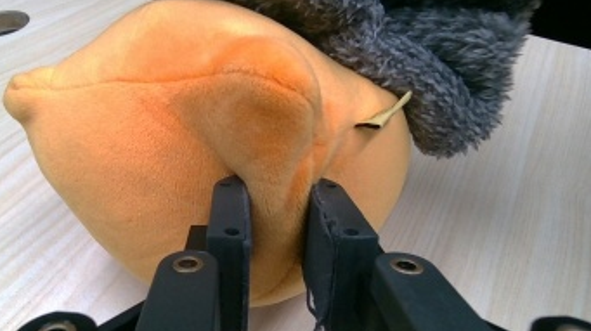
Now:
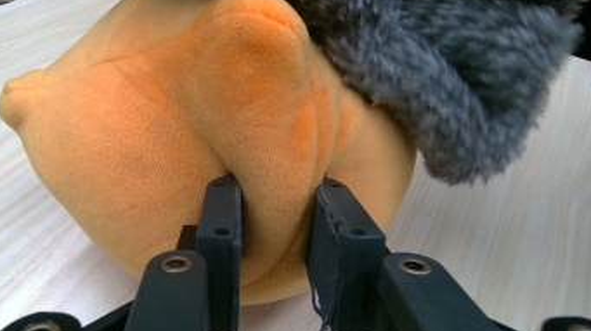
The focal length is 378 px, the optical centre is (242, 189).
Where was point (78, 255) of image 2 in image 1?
[92, 275]
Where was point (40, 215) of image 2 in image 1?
[54, 237]
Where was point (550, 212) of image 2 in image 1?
[564, 210]
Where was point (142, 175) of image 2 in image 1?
[148, 198]
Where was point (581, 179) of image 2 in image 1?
out of view
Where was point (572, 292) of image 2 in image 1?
out of view
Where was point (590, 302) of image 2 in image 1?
out of view
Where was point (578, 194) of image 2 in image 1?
out of view
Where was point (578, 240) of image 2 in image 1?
out of view
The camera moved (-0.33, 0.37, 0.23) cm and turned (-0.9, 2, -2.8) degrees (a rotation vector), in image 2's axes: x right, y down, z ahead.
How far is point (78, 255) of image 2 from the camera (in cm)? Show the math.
In image 1: (92, 275)
Lens distortion: small
With the camera's turn undone = (92, 275) rotated by (0.9, -2, 2.8) degrees = (73, 262)
Parallax in y = 262 - 255 = 7 px, too small to triangulate
Depth by eye ≈ 16.7 cm
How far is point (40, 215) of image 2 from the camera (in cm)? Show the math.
In image 1: (54, 237)
Lens distortion: small
With the camera's turn undone = (54, 237) rotated by (0.9, -2, 2.8) degrees = (36, 222)
Parallax in y = 222 - 215 = 7 px, too small to triangulate
Depth by eye ≈ 17.9 cm
